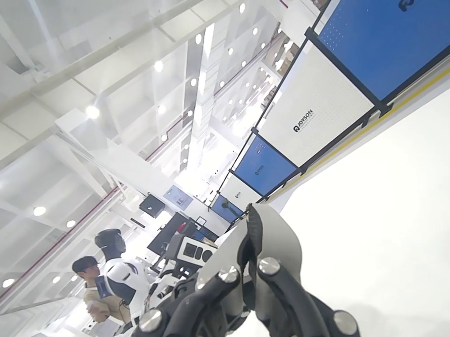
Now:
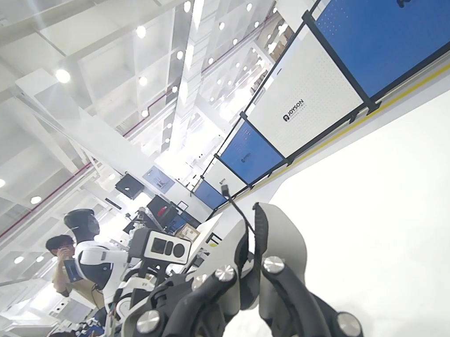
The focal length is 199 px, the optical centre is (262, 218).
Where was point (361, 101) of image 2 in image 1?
[372, 104]
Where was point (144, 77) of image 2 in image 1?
[162, 106]
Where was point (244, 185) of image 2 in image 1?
[260, 196]
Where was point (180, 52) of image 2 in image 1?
[194, 79]
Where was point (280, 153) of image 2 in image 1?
[293, 163]
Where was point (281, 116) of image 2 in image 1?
[291, 127]
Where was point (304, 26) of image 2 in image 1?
[308, 41]
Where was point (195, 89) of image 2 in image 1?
[208, 111]
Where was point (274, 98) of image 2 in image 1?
[283, 111]
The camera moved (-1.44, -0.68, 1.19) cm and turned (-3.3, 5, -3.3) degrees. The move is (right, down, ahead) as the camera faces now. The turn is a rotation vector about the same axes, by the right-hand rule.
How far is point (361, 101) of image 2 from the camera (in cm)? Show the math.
Same point in image 1: (372, 104)
Lens distortion: small
Corrected for the turn = (372, 104) rotated by (3.3, -5, 3.3) degrees = (360, 100)
Parallax in x = 360 - 361 = -1 px, too small to triangulate
Depth by eye ≈ 181.4 cm
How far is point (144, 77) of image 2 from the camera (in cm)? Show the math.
Same point in image 1: (162, 106)
Lens distortion: small
Corrected for the turn = (162, 106) rotated by (3.3, -5, 3.3) degrees = (143, 78)
Parallax in x = 143 - 144 = -1 px, too small to triangulate
Depth by eye ≈ 400.9 cm
